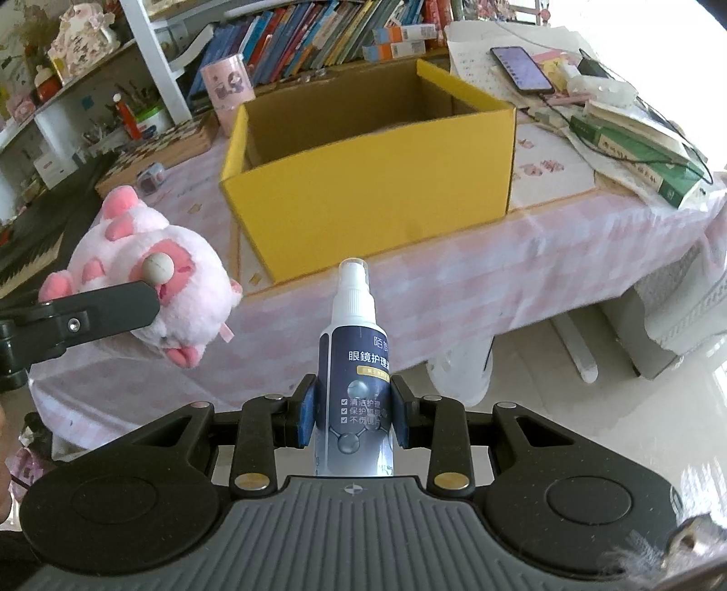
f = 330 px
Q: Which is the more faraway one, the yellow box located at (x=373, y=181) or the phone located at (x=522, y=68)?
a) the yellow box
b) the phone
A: b
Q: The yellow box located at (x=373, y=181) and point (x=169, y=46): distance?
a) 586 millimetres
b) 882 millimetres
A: b
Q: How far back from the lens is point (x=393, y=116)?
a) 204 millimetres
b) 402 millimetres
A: b
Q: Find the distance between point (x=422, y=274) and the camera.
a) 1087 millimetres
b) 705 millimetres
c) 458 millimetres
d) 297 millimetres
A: d
